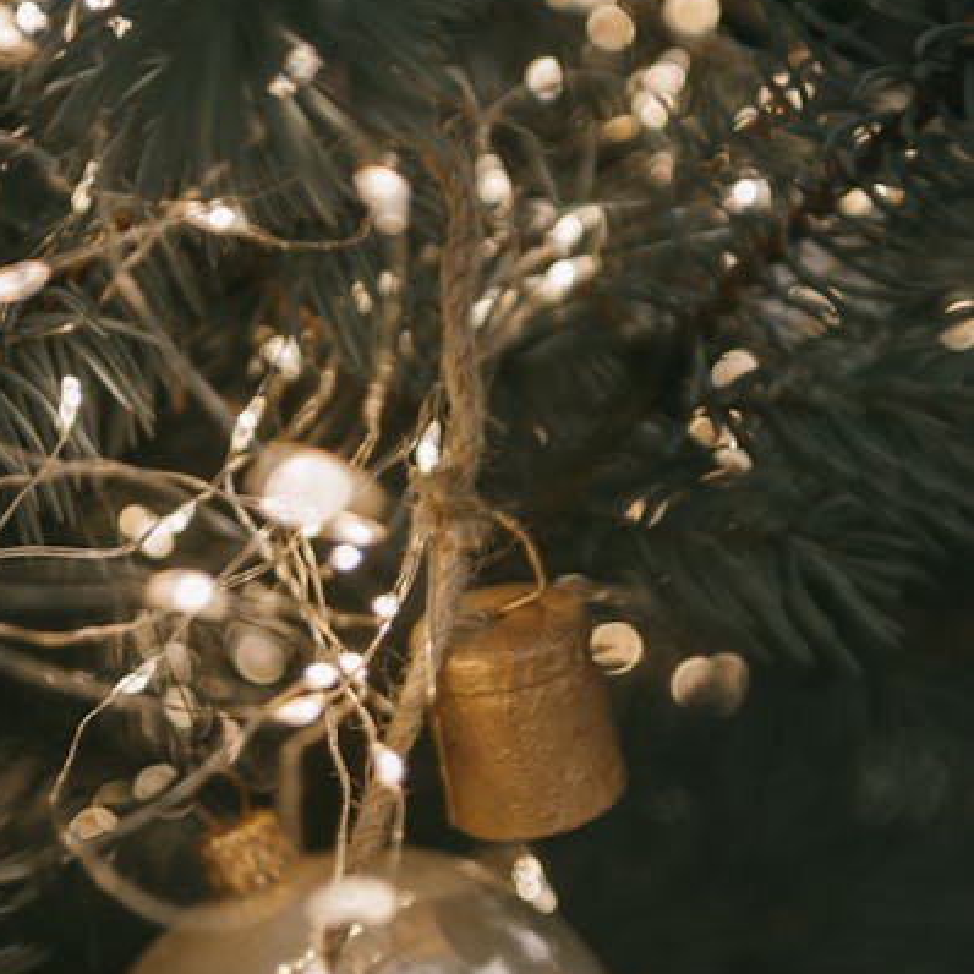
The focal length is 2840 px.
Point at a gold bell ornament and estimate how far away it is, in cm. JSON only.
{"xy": [524, 715], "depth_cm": 40.5}
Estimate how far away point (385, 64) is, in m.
0.322
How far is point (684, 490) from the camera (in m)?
0.432
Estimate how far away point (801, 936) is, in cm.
49.4
